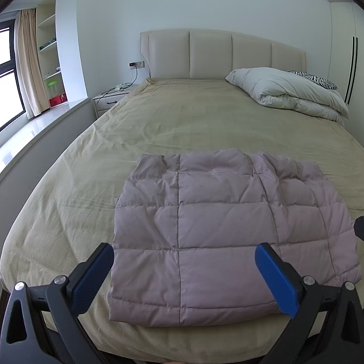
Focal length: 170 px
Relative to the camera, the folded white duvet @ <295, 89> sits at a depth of 86.3 centimeters.
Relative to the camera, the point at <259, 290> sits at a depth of 15.5 centimeters.
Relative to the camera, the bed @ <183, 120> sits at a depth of 73.2 centimeters.
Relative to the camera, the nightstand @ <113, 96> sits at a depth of 174.3 centimeters.
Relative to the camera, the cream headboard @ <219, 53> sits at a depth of 150.7 centimeters.
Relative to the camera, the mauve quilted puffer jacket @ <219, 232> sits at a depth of 19.9 centimeters.
